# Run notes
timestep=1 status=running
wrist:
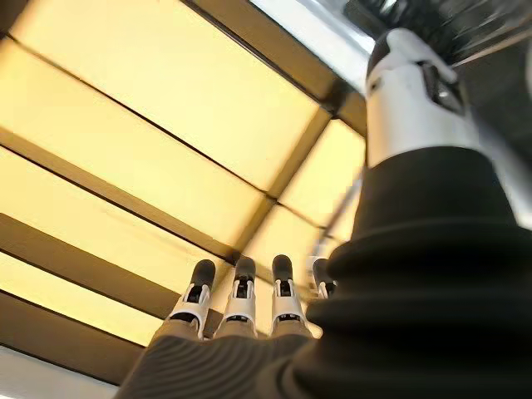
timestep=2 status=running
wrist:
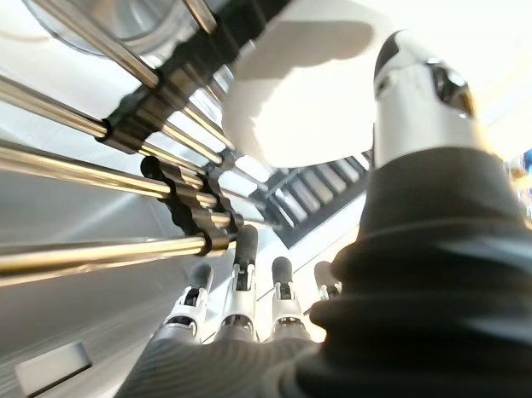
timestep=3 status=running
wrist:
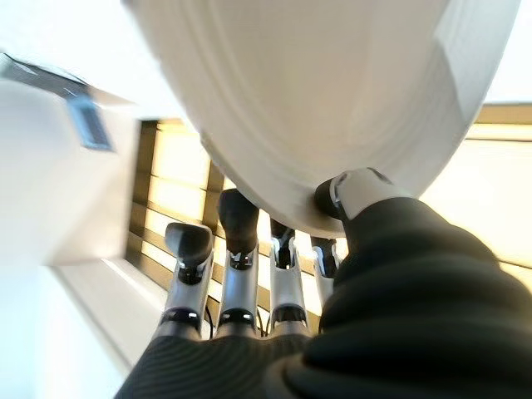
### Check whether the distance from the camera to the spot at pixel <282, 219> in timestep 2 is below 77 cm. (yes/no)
yes

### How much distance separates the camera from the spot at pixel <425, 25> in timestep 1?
approximately 41.0 cm

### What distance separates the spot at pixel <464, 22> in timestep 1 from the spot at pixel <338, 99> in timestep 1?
approximately 22.9 cm

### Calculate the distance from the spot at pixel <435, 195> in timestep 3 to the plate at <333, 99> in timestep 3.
approximately 55.4 cm

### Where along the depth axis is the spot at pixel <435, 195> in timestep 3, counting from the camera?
approximately 57.5 cm

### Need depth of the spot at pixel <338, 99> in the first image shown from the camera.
approximately 55.7 cm

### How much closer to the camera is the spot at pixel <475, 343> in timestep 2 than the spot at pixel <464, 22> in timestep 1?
37.1 cm

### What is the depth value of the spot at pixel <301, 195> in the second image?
approximately 30.2 cm

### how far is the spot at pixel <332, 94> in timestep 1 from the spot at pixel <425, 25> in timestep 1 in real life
approximately 18.9 cm

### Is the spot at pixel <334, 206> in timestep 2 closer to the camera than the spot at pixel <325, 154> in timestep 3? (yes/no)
no

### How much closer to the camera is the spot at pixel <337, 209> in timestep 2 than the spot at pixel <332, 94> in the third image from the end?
26.1 cm

